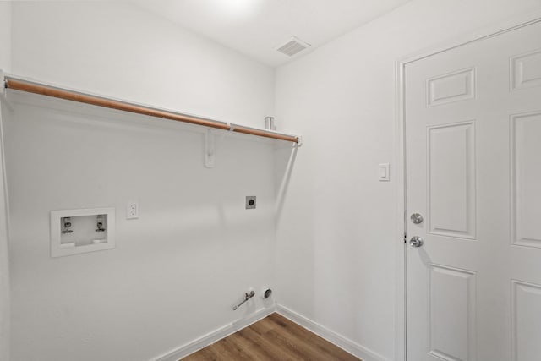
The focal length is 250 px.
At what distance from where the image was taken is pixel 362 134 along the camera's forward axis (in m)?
1.79

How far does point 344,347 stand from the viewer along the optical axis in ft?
6.17

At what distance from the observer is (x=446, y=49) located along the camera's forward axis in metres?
1.41

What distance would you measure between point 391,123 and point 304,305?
5.45 ft

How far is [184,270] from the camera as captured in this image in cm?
182

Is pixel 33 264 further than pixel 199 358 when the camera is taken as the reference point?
No

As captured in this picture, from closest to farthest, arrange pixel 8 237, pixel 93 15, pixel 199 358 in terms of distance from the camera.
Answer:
pixel 8 237 → pixel 93 15 → pixel 199 358

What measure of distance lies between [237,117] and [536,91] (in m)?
1.85

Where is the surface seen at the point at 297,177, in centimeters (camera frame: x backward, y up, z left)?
(-224, 2, -25)

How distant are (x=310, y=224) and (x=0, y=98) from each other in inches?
78.7

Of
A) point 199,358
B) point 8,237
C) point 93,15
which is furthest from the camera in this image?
point 199,358

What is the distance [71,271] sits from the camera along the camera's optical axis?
1.37 meters

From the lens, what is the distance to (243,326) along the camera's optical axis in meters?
2.16

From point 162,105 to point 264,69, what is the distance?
1092 mm

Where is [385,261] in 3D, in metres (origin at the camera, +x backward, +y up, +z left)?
(-1.66, -0.55, -0.78)

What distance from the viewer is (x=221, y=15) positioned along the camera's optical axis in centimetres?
170

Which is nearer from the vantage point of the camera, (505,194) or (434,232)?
(505,194)

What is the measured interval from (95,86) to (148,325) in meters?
1.55

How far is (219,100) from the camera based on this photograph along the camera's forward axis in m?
2.05

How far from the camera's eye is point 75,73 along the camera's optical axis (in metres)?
1.40

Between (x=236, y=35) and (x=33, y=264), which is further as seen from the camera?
(x=236, y=35)

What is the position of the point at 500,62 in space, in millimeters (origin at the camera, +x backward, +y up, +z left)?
(-1255, 602, -1172)

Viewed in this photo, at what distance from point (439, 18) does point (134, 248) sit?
232 cm
